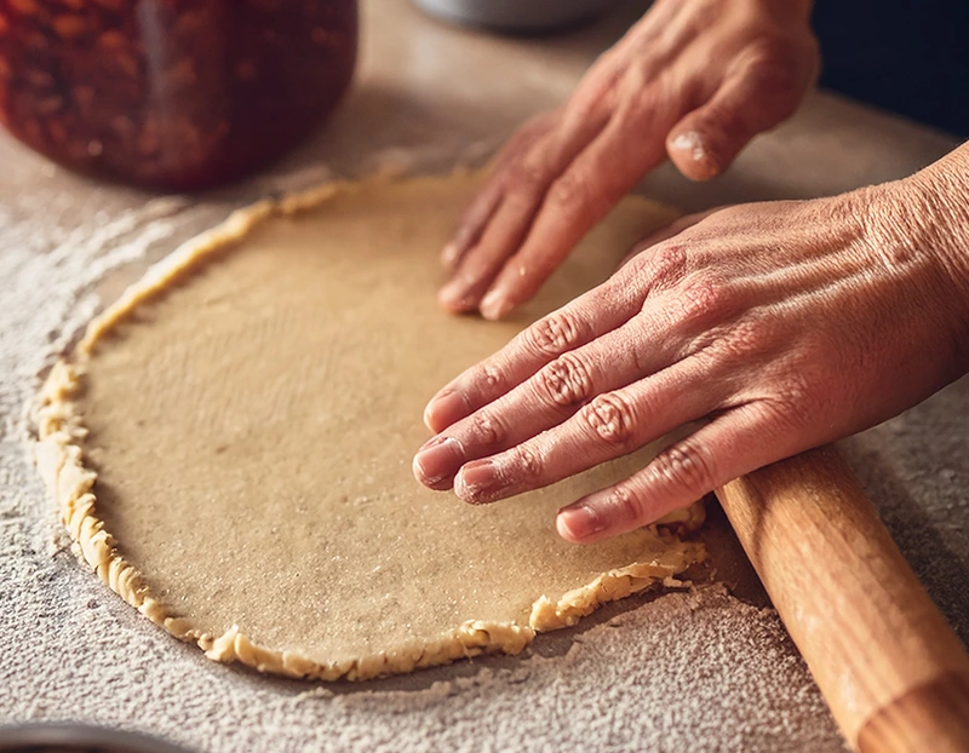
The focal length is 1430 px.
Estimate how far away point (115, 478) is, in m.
0.544
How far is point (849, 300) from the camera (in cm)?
48.8
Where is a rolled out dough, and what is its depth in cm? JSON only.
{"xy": [317, 447], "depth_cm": 55.2}
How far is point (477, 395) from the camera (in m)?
0.518
